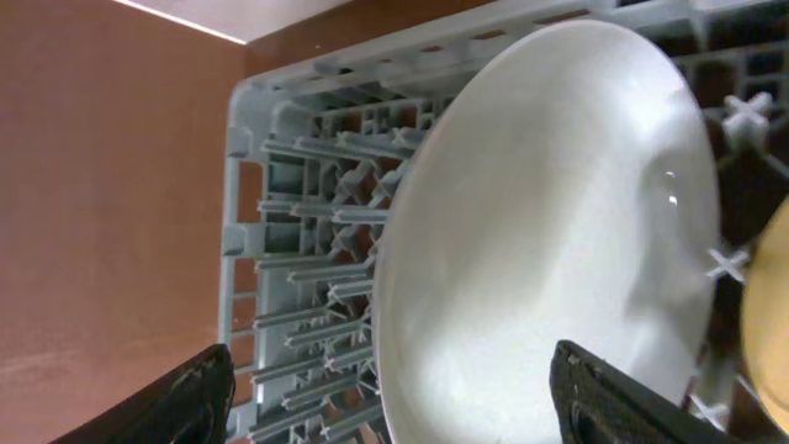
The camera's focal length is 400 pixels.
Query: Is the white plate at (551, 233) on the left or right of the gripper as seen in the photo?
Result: Relative to the gripper, the white plate at (551, 233) is on the right.
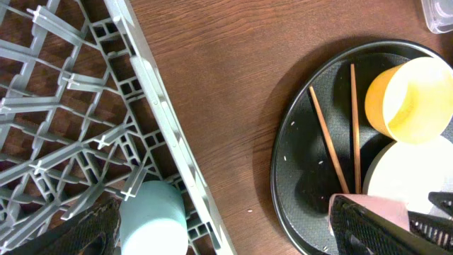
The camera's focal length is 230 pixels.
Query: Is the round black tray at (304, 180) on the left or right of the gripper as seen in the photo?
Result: Relative to the gripper, the round black tray at (304, 180) is on the right.
